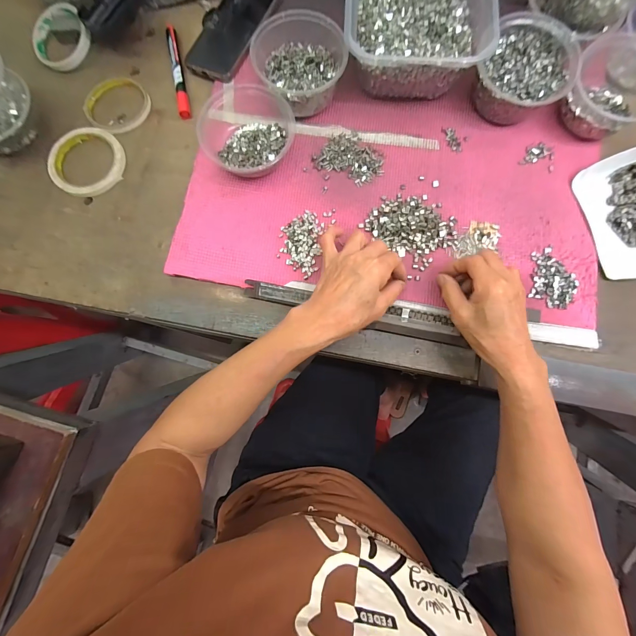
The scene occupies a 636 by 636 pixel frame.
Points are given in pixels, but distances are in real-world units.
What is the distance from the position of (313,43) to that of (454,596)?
2.059 ft

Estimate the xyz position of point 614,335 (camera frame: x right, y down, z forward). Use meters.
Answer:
(0.361, 0.022, 0.374)

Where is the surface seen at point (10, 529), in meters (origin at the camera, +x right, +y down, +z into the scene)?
(-0.385, 0.264, 0.386)

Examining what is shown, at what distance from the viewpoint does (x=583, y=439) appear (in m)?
0.856

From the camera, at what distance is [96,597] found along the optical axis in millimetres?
182

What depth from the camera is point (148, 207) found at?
0.411m

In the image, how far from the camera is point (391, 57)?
0.361 metres

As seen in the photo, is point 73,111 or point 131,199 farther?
point 73,111

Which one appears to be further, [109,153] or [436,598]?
[109,153]

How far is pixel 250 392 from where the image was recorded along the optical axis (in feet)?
1.005

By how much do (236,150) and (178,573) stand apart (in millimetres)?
425

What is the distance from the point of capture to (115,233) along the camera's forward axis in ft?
1.315

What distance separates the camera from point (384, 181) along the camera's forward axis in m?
0.400

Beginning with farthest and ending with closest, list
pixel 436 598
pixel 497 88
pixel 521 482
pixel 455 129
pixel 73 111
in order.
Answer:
pixel 73 111 > pixel 455 129 > pixel 497 88 > pixel 521 482 > pixel 436 598

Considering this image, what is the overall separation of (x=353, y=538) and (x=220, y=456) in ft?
2.418

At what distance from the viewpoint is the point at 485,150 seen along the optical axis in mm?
405

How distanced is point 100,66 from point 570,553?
81.5 centimetres

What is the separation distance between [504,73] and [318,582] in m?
0.564

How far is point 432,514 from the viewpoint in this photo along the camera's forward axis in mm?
470

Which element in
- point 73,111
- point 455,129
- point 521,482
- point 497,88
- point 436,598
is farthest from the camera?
point 73,111

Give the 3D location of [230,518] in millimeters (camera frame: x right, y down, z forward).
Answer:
(-121, 279, 428)

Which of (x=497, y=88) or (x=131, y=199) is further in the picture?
(x=131, y=199)

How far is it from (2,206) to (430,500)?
74.2 centimetres
